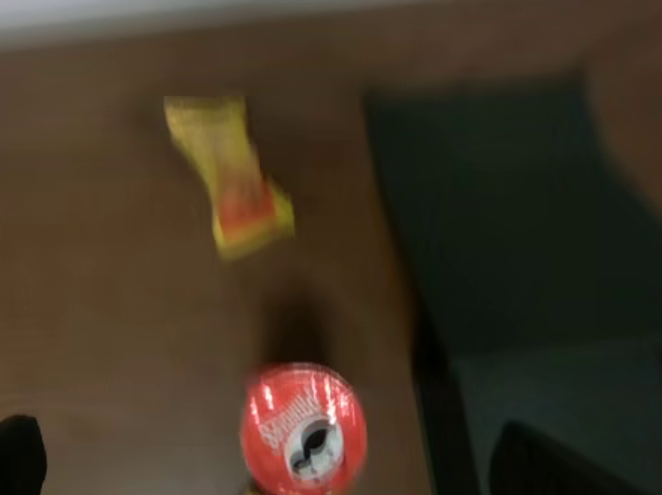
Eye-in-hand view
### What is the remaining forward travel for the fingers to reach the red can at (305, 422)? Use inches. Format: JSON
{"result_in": 5.3}

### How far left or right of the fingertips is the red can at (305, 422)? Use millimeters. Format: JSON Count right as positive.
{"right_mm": 23}

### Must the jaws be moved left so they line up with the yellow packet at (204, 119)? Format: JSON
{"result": true}

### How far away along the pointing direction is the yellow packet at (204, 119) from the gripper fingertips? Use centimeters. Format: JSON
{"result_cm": 32.7}

